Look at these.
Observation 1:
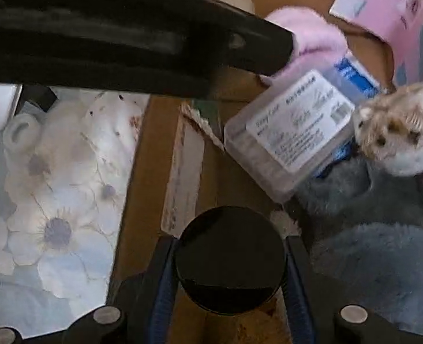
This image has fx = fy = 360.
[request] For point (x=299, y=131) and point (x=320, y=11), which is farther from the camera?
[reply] Point (x=320, y=11).
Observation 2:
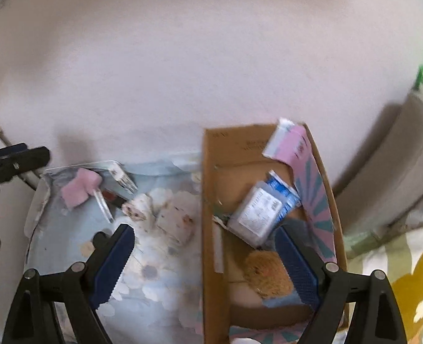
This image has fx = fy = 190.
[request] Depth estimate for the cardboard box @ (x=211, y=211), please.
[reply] 24.4 cm.
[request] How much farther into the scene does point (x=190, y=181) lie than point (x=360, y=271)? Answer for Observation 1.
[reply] 4.6 cm.
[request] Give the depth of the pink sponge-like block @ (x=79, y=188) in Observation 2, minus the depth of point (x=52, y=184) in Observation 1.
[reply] 6.5 cm.
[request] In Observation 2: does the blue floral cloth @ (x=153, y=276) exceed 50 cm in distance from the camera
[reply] No.
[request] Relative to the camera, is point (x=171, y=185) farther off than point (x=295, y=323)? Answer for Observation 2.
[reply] Yes.
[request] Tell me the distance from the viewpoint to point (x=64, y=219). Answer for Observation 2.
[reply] 34.7 cm.
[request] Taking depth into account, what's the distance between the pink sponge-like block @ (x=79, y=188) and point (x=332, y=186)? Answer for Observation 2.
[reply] 67.2 cm.
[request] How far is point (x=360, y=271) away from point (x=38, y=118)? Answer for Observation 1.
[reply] 30.2 cm.
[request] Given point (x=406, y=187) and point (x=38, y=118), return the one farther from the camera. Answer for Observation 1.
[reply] Point (x=38, y=118).
